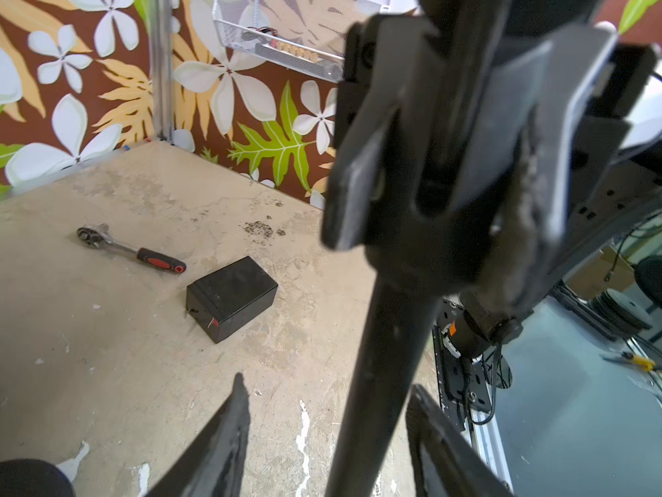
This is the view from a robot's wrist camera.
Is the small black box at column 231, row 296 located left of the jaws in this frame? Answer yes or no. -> Yes
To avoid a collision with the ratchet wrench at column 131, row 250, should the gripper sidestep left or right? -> Right
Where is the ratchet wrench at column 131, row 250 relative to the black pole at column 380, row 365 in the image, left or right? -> Left
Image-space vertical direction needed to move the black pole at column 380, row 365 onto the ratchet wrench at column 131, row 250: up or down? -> Up
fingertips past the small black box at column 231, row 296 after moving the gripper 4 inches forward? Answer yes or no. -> No
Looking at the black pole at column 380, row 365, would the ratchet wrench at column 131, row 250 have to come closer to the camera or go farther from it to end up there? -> Closer
